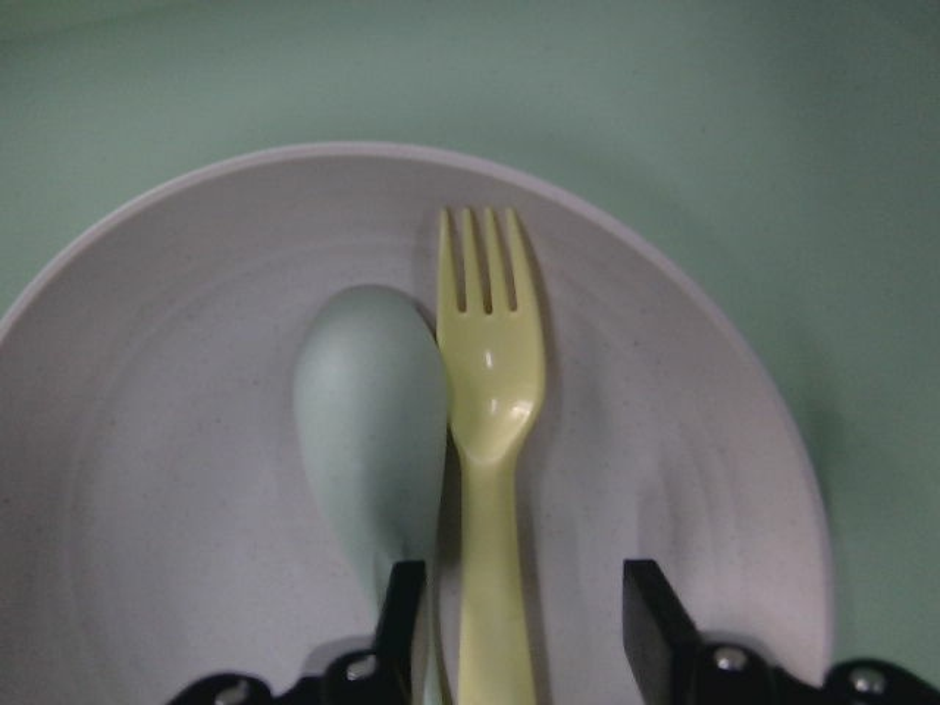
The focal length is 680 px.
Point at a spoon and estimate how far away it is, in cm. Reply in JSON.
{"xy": [370, 388], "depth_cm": 15.4}
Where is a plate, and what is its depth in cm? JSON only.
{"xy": [171, 554], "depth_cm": 17.4}
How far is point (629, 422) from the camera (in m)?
0.162
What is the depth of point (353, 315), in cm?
15.9
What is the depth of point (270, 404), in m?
0.169
